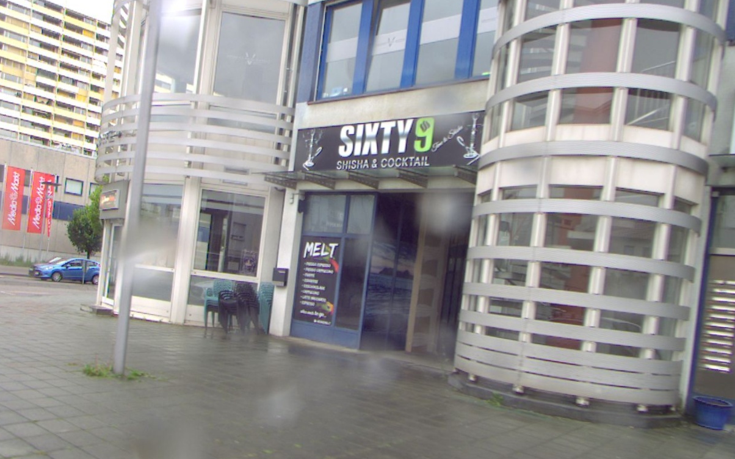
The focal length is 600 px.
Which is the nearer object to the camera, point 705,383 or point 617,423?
point 617,423

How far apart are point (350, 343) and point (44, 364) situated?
6348 mm

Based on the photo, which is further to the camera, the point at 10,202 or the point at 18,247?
the point at 18,247

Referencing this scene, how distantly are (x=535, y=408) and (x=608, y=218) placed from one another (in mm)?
2336

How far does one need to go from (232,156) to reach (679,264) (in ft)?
31.3

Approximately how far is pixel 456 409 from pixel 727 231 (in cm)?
573

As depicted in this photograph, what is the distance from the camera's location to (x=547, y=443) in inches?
267

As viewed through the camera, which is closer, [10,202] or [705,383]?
[705,383]

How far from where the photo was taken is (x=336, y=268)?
12.5 metres

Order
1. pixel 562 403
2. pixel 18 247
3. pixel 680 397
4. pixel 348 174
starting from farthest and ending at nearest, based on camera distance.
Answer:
1. pixel 18 247
2. pixel 348 174
3. pixel 680 397
4. pixel 562 403

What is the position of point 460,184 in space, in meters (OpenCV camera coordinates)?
(1.58, -0.73, 10.86)

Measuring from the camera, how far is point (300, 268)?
13.0 meters

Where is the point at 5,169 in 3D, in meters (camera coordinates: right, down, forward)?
(-29.57, -4.84, 46.98)

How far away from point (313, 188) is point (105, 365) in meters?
6.87

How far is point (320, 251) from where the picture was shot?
12.8 m

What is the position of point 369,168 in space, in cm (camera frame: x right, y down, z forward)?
(0, -98, 1045)

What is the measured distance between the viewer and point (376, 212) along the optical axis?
12110mm

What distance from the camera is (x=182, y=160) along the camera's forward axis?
526 inches

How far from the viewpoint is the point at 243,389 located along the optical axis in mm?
6617

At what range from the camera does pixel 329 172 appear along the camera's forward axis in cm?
1221

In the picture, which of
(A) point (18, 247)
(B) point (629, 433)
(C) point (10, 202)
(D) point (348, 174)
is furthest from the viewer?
(A) point (18, 247)

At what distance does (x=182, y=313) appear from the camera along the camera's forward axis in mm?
13462

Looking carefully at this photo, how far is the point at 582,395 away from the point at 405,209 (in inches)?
249
